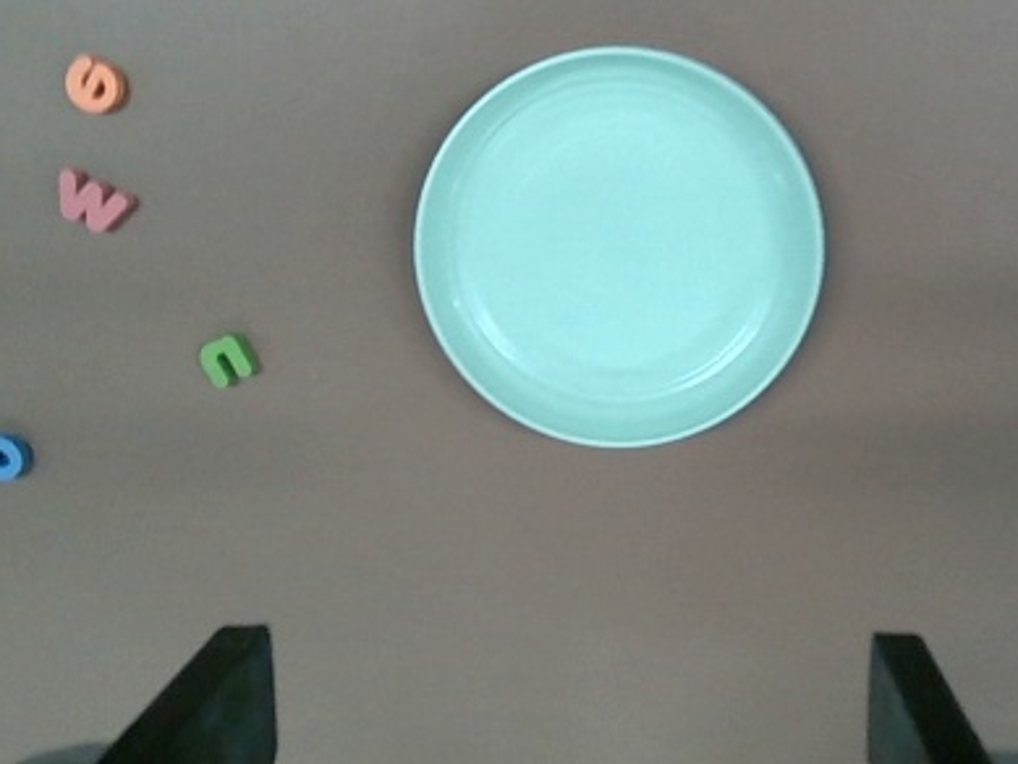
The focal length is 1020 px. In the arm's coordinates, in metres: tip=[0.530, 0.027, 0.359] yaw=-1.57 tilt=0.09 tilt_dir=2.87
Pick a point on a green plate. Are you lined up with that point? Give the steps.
Green plate: at (618, 249)
Where the gripper would land: (636, 261)
Gap right in the picture ~ -0.009 m
Gap up in the picture ~ 0.006 m
Picture right, in the arm's axes = (cos(yaw), sin(yaw)) = (cos(-1.57), sin(-1.57)) = (0.001, -1.000)
Picture up, in the arm's axes = (-sin(yaw), cos(yaw)) = (1.000, 0.001)
Move = gap right * picture right + gap up * picture up = -0.009 * (0.001, -1.000) + 0.006 * (1.000, 0.001) = (0.006, 0.009) m
New position = tip + move = (0.530, 0.027) + (0.006, 0.009) = (0.536, 0.036) m
Length of the move = sqrt(0.006**2 + 0.009**2) = 0.011 m
Lined up (within 0.02 m)? 0.011 < 0.02, so yes
